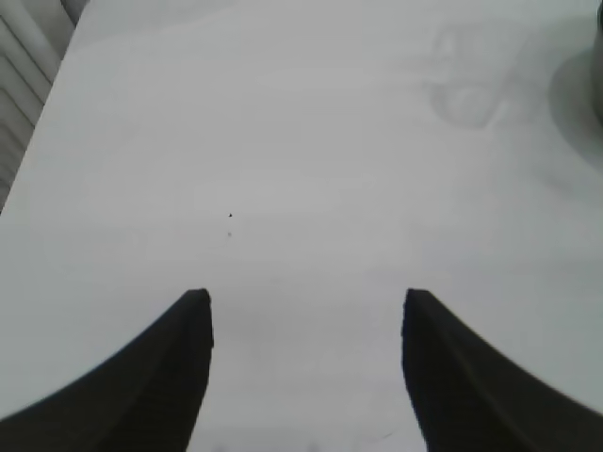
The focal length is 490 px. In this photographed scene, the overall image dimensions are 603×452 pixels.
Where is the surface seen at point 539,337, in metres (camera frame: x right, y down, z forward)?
(0.164, 0.088, 0.347)

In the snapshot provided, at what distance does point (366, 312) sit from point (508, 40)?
1.158 feet

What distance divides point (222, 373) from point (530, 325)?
0.222 m

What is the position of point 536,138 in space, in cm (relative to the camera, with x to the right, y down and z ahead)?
(21.1, -6.9, 45.1)

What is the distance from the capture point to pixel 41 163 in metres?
0.452

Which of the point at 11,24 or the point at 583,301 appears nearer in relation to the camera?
the point at 583,301

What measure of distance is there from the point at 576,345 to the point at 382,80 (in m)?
0.299

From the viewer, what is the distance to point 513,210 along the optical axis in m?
0.407

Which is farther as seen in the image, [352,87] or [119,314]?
[352,87]

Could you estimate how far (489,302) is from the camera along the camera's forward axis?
0.362m

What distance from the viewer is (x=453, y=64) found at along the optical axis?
1.674 ft

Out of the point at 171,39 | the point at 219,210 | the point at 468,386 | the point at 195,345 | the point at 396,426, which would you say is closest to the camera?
the point at 468,386

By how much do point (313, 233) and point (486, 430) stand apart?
328 millimetres

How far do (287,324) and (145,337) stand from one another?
27.0cm

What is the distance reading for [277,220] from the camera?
1.340ft

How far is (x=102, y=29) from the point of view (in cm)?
56.1

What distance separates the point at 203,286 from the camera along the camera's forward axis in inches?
14.82

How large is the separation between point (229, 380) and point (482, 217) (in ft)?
0.780

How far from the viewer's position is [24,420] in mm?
67

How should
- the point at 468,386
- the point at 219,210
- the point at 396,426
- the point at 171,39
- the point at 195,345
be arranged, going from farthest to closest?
the point at 171,39 > the point at 219,210 > the point at 396,426 > the point at 195,345 > the point at 468,386

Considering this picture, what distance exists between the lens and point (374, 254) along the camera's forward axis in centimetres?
38.8

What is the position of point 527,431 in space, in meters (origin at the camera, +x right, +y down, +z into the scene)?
(0.029, 0.029, 0.066)

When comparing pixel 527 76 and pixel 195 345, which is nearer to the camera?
pixel 195 345
